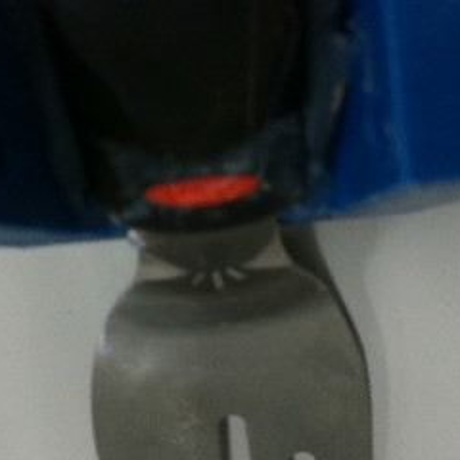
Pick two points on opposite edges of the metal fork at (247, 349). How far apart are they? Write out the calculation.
Actual size ≈ 3.8 cm
Endpoints: (98, 349), (359, 349)
Size in pixels = 359 − 98 = 261 px
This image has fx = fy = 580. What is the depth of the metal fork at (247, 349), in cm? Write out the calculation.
Depth = focal length × actual size / size in pixels = 580 × 3.8 / 261 = 8.4 cm
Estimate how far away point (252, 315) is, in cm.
8.2
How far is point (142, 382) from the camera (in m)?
0.09
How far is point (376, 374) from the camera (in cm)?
9.4
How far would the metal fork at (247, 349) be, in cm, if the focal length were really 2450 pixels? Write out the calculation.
Depth = focal length × actual size / size in pixels = 2450 × 3.8 / 261 = 35.7 cm
